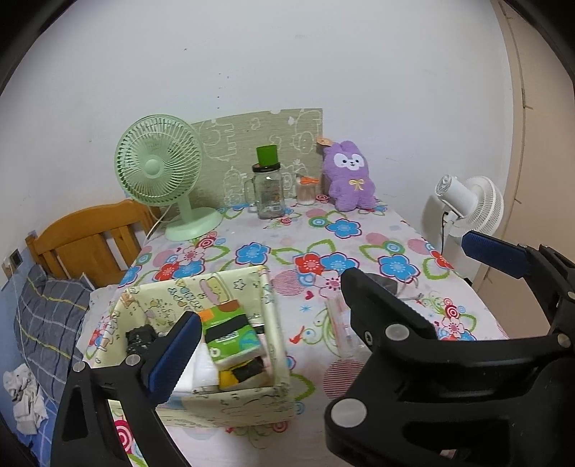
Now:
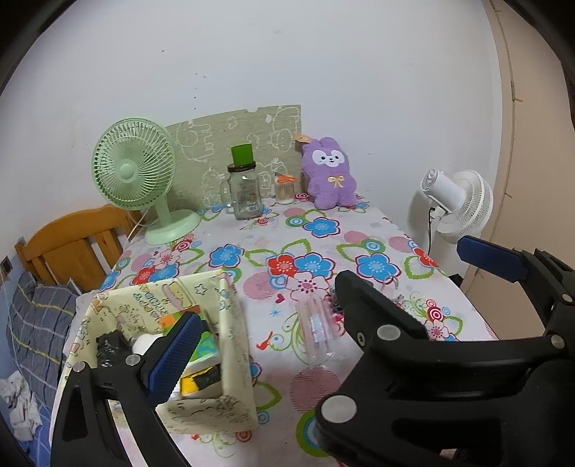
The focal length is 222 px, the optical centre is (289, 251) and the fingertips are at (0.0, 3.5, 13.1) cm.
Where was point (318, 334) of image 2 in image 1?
[349, 328]
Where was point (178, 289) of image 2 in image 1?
[216, 283]
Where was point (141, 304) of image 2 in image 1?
[175, 299]
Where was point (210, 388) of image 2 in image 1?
[251, 380]
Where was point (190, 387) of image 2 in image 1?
[229, 379]
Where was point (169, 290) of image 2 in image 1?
[206, 284]
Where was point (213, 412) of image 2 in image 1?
[265, 401]
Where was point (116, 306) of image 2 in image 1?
[147, 301]
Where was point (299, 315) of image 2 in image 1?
[329, 311]
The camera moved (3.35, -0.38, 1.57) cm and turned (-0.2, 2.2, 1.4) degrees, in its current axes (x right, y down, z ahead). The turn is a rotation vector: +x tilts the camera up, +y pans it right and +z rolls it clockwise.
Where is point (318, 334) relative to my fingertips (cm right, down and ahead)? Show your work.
Same point in image 1: (349, 328)
Lens distortion: too large to triangulate
Estimated depth ≈ 24.6 cm
Right of the camera ≈ 3.4 cm
Down from the camera ≈ 9.8 cm
Offset = (right, down, depth) - fingertips = (3.4, 9.8, 24.6) - (0.0, 3.5, 13.1) = (3.4, 6.3, 11.5) cm
Between the fingers? no
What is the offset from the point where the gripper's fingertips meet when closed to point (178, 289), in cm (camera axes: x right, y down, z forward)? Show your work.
Same point in image 1: (216, 283)
Lens distortion: too large to triangulate
Estimated depth ≈ 22.9 cm
Right of the camera ≈ -12.8 cm
Down from the camera ≈ 4.4 cm
Offset = (right, down, depth) - fingertips = (-12.8, 4.4, 22.9) - (0.0, 3.5, 13.1) = (-12.8, 0.9, 9.8) cm
Between the fingers? no
